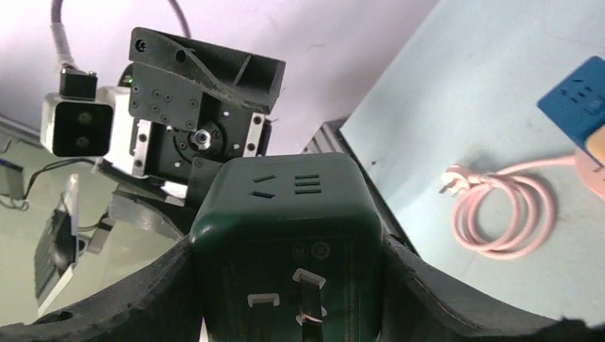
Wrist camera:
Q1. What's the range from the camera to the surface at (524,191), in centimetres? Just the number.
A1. 43.9

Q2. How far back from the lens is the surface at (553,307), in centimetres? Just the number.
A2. 37.3

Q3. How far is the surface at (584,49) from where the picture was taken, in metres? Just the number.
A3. 0.462

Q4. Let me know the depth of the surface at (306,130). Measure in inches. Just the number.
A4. 35.2

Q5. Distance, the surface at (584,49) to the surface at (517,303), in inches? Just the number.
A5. 11.6

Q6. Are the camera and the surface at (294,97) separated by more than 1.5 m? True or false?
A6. False.

